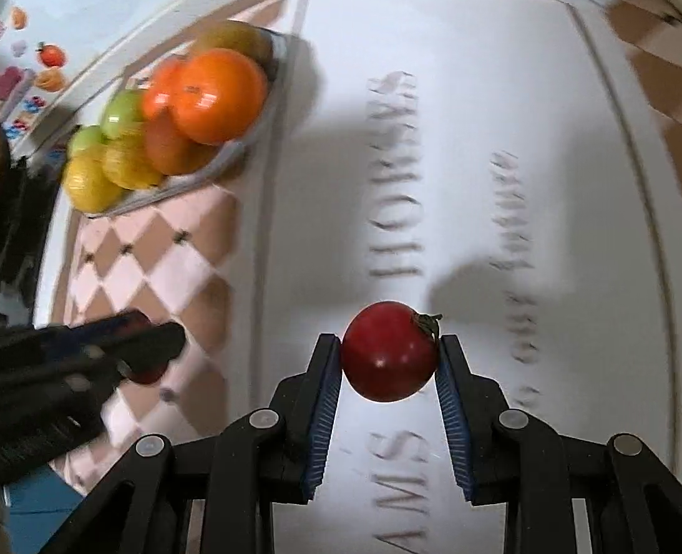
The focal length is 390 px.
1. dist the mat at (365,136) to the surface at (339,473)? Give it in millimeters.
The distance is about 195 mm.
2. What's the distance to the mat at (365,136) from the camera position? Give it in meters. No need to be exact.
Its depth is about 0.23 m.
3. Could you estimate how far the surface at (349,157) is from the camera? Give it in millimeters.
The surface at (349,157) sits about 226 mm away.
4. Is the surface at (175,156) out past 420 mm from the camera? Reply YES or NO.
NO
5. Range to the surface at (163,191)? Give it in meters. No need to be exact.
0.29 m from the camera.
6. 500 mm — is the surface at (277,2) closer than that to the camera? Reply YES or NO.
YES
